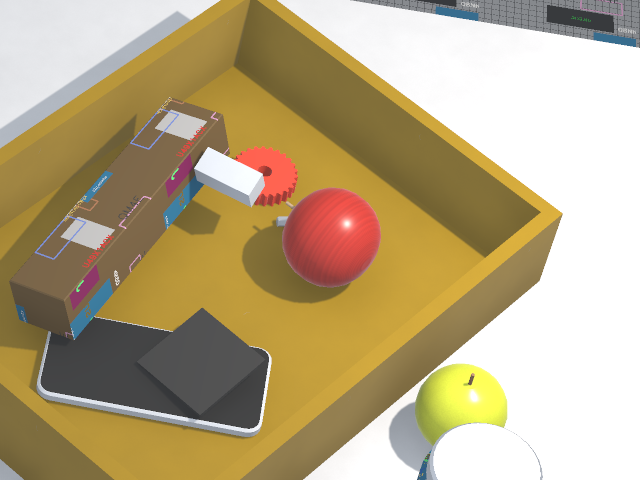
(1) camera to the block at <229, 177> distance pls
No need to be exact.
Solution: About 1.9 meters.
(2) depth from camera for the spot at pixel <442, 350>
No need to be exact.
Solution: About 1.9 meters.
(3) Give me the range from the camera to the phone at <130, 389>. No need to be exact.
Solution: About 1.9 meters.
(4) How far is the spot at pixel <633, 274> from where the picture was taken? No need to be exact.
Solution: About 2.0 meters.
